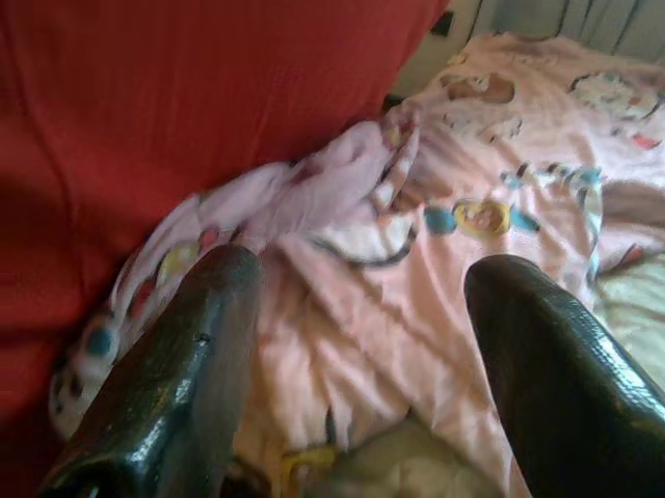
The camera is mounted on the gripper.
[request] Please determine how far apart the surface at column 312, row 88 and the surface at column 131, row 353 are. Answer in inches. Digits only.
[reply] 19.0
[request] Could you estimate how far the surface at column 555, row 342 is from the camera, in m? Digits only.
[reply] 0.066
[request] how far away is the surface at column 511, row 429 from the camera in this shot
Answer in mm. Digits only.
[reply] 83
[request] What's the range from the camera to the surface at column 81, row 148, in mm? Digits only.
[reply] 278
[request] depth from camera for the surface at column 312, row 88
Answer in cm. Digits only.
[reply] 49.7
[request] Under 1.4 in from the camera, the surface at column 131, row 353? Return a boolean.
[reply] false
